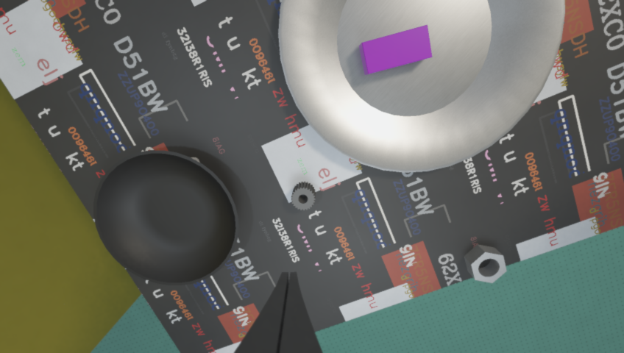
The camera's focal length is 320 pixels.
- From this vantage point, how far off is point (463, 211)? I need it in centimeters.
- 32.6 cm.
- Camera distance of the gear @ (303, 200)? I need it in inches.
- About 12.4 in.
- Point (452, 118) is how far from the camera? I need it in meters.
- 0.293 m or so.
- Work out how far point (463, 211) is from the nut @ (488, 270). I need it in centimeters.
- It's about 7.0 cm.
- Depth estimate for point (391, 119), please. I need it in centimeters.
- Approximately 29.8 cm.
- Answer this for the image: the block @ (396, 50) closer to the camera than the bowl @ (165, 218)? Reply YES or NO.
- YES
